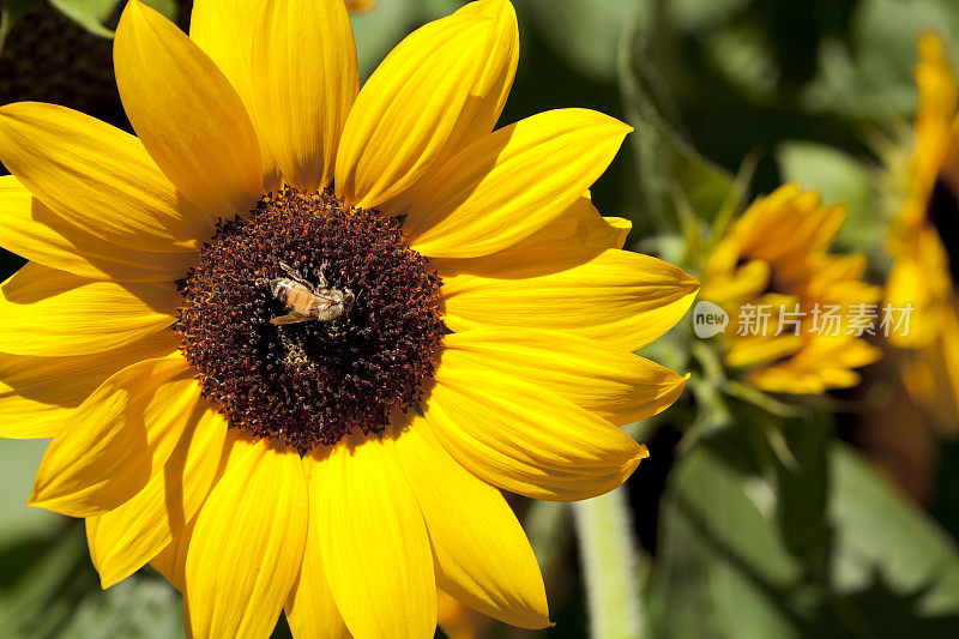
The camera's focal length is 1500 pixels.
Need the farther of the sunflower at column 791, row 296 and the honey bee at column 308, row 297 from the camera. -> The farther one is the sunflower.
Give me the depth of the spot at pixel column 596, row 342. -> That's 0.247 metres.
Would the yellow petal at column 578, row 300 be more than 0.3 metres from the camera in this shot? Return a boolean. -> false
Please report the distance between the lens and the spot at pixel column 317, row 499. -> Roughly 0.262 metres from the viewpoint.
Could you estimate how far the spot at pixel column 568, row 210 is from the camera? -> Estimated at 0.251 metres.
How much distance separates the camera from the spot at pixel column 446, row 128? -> The camera is 0.246 metres from the spot at pixel column 446, row 128.
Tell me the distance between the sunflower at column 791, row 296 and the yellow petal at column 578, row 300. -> About 0.063 metres, straight-line.
